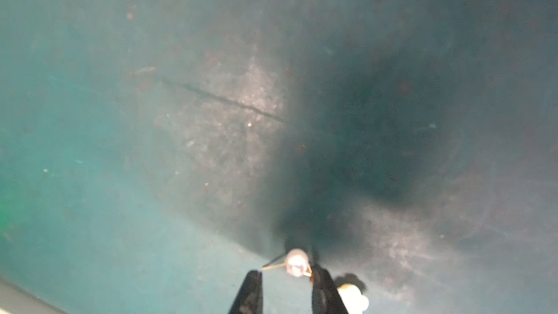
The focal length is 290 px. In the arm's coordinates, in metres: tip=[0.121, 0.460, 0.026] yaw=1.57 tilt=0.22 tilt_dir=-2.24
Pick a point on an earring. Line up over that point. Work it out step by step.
Earring: pixel (296, 263)
Spot straight below the gripper: (283, 271)
Gap right in the image: about 0.005 m
Gap up in the image: about 0.004 m
Image right, in the arm's axes = (cos(yaw), sin(yaw)) = (cos(1.57), sin(1.57)) = (0.001, 1.000)
Image up, in the arm's axes = (-sin(yaw), cos(yaw)) = (-1.000, 0.001)
Move = gap right * image right + gap up * image up = 0.005 * (0.001, 1.000) + 0.004 * (-1.000, 0.001) = (-0.004, 0.005) m
Target = tip + move = (0.121, 0.460) + (-0.004, 0.005) = (0.117, 0.465) m
Length of the move = sqrt((-0.004)^2 + 0.005^2) = 0.006 m
Lined up before the move (within 0.02 m)? 0.006 < 0.02, so yes
